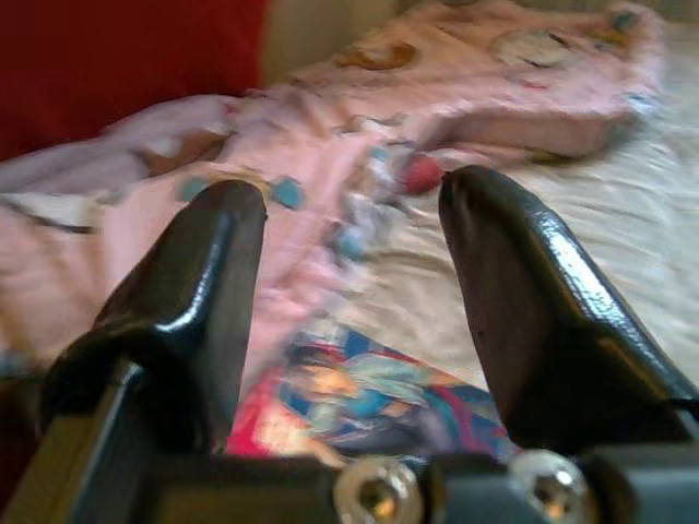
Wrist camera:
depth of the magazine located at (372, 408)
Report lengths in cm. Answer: Roughly 34.5 centimetres.
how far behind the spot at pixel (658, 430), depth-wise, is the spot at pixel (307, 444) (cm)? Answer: Roughly 26.6 centimetres.
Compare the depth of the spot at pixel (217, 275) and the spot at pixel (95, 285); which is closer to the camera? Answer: The spot at pixel (217, 275).
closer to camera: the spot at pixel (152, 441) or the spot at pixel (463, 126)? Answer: The spot at pixel (152, 441).
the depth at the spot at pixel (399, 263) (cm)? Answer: Roughly 48.4 centimetres.
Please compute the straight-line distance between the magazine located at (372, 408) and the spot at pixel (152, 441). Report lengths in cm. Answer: Roughly 29.8 centimetres.
